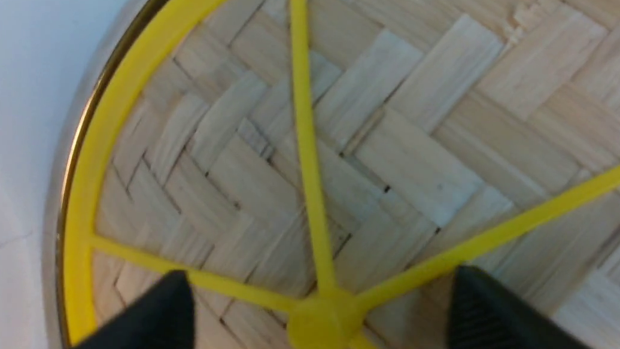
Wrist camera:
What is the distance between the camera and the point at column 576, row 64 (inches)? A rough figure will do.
5 inches
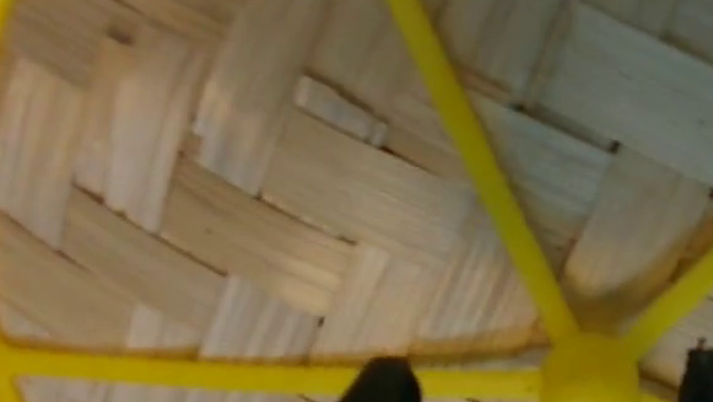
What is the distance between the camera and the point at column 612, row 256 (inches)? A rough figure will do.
6 inches
